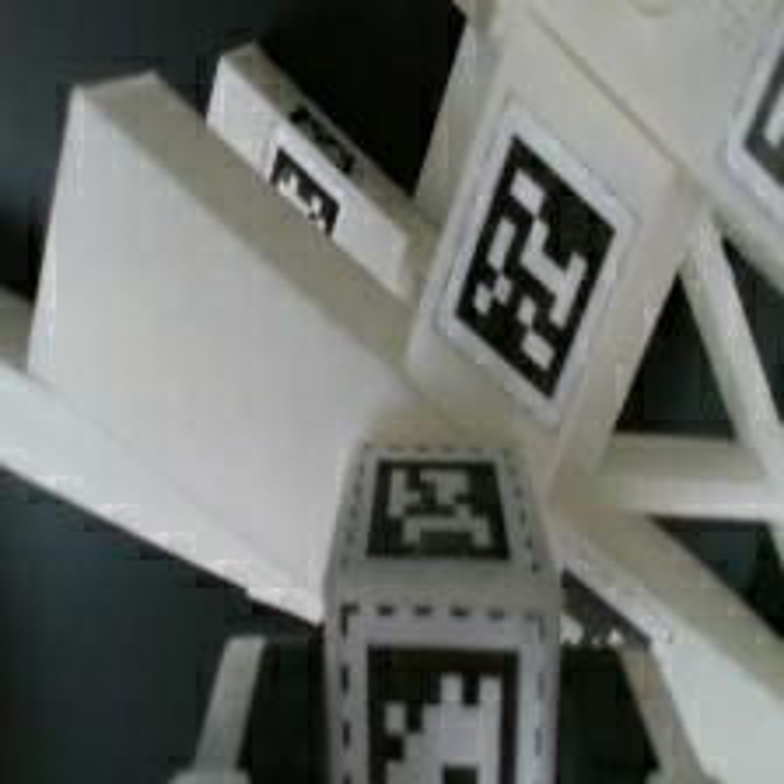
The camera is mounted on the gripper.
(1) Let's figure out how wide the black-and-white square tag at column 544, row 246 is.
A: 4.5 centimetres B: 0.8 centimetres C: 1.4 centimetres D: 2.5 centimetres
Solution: D
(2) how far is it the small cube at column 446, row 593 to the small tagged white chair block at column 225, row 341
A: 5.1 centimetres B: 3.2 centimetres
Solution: A
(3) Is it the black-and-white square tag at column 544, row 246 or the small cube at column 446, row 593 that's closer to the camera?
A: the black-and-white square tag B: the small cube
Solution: B
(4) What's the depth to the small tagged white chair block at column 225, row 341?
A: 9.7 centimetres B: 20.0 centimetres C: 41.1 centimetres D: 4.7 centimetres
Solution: A
